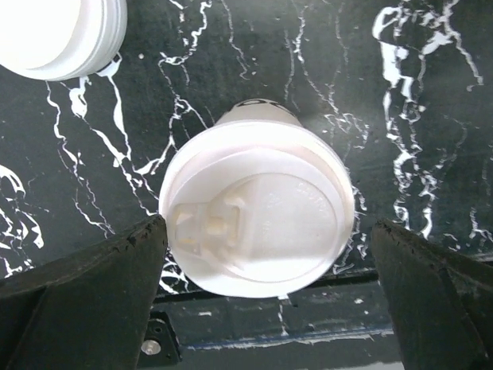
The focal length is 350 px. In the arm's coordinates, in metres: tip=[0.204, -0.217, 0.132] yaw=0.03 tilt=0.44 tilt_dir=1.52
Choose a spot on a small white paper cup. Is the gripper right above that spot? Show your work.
Small white paper cup: at (257, 219)
Going straight down, the gripper lands at: (268, 223)
Offset right in the picture ≈ -0.005 m
Offset up in the picture ≈ 0.004 m
Picture right, in the arm's axes = (cos(yaw), sin(yaw)) = (cos(0.03), sin(0.03)) = (1.000, 0.030)
Picture up, in the arm's axes = (-sin(yaw), cos(yaw)) = (-0.030, 1.000)
Move = offset right × picture right + offset up × picture up = -0.005 × (1.000, 0.030) + 0.004 × (-0.030, 1.000) = (-0.005, 0.004) m
Target = tip + move = (0.204, -0.217) + (-0.005, 0.004) = (0.199, -0.213) m
Distance to move = √((-0.005)² + 0.004²) = 0.006 m
Lined up (within 0.02 m)? 0.006 < 0.02, so yes
